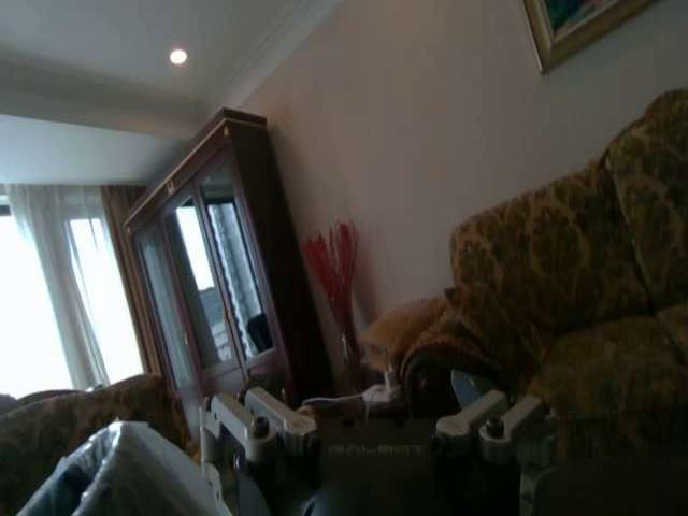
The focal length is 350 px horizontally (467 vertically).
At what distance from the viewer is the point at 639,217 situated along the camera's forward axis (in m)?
1.407

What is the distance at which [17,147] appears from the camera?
2.304m

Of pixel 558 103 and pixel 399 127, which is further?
pixel 399 127

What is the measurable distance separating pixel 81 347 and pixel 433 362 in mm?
3092

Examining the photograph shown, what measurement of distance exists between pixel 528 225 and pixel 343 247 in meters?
1.184

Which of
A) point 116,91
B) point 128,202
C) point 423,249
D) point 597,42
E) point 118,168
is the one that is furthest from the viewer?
point 128,202

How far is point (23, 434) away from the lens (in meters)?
1.064

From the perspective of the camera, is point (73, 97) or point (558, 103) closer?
point (558, 103)

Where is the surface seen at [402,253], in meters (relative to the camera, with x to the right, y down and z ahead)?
(0.362, -0.047, 2.285)

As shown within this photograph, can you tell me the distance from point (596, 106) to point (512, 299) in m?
0.820

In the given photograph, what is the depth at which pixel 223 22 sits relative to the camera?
2.402 meters

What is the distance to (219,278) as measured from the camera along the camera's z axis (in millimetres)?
2638

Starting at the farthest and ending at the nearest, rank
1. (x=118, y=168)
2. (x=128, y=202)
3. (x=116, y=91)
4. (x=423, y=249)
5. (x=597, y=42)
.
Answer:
(x=128, y=202), (x=118, y=168), (x=116, y=91), (x=423, y=249), (x=597, y=42)

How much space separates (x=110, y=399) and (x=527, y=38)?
2.261 m

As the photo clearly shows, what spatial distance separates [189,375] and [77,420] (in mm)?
1883

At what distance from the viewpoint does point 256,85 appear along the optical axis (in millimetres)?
2835

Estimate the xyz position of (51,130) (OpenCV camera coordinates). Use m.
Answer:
(-1.938, -0.647, 2.276)

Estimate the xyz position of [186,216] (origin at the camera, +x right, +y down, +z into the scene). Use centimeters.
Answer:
(-129.7, -27.9, 282.0)

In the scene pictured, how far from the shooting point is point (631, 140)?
1449mm

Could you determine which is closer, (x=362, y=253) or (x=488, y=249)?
(x=488, y=249)

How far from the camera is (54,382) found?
8.981 ft

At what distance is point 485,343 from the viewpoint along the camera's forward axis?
50.86 inches

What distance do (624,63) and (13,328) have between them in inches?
164.30
